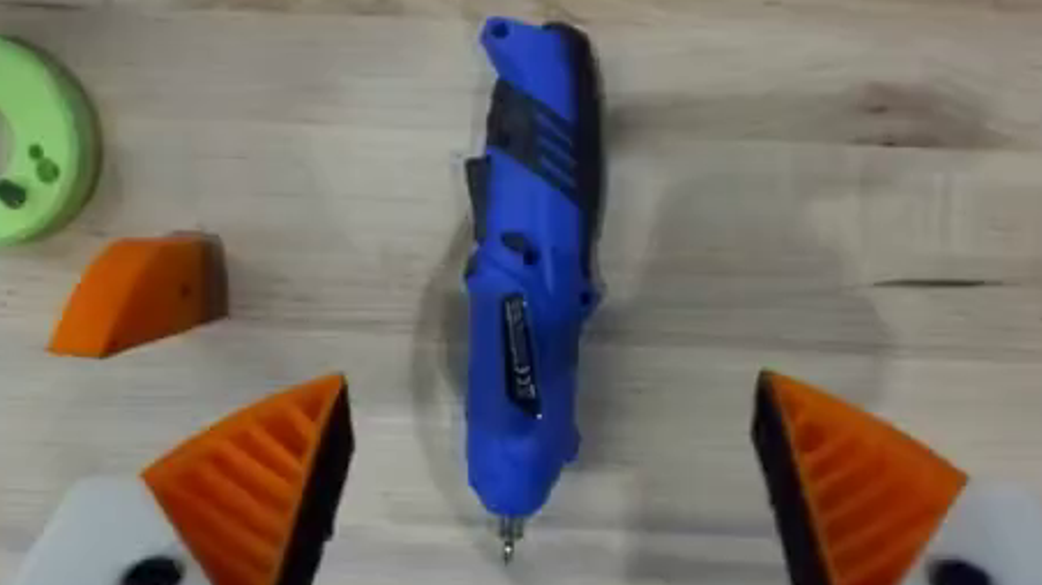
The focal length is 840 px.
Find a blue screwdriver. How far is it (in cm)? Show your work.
Position in the image: (535, 173)
Endpoints: (527, 519), (537, 27)
Size in pixels = √((537 − 527)² + (519 − 27)²) = 492 px
True size ≈ 19.9 cm
Depth = focal length × true size / size in pixels = 840 × 19.9 / 492 = 34.0 cm
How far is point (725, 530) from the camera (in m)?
0.39
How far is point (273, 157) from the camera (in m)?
0.37
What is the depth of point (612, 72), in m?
0.36
